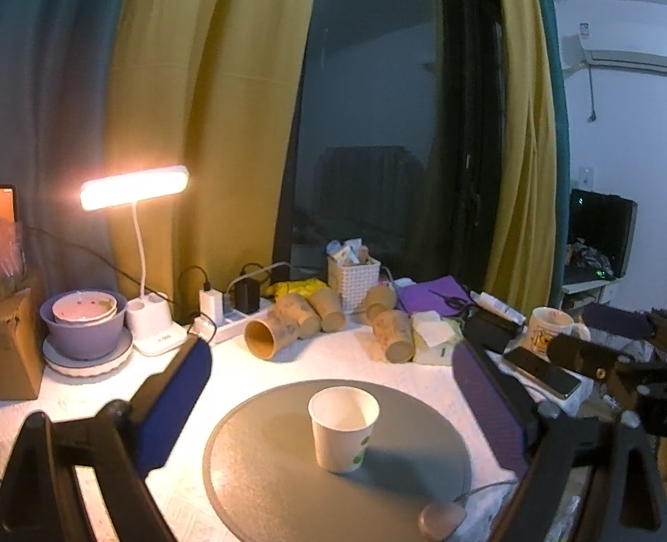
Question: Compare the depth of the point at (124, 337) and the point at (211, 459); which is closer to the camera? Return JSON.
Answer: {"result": "point at (211, 459)"}

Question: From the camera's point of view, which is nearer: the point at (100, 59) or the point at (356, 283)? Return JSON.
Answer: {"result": "point at (100, 59)"}

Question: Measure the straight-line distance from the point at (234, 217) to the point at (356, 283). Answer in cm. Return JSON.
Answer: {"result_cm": 30.9}

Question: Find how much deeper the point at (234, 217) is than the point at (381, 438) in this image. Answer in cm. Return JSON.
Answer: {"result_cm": 22.9}

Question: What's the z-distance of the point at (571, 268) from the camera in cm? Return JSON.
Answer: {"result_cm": 131.9}

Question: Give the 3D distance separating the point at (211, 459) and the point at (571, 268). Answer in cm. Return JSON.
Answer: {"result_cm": 170.0}

